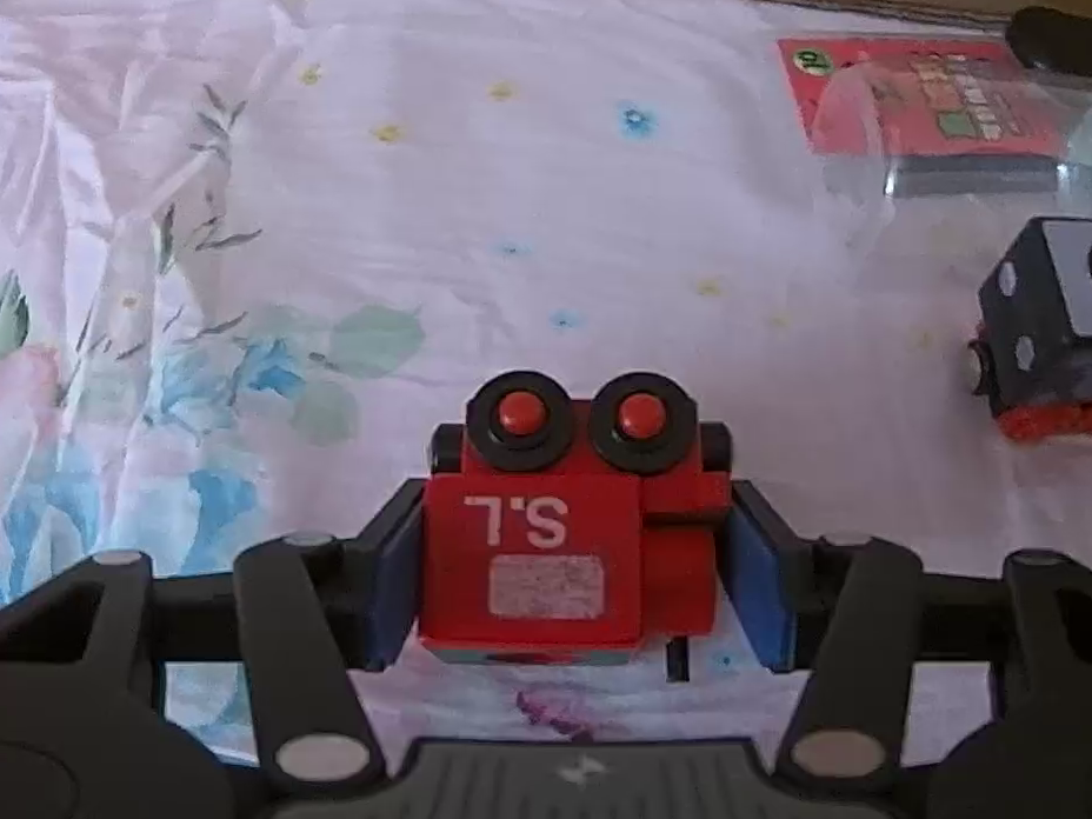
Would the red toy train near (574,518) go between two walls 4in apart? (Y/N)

Y.

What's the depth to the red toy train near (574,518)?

131mm.

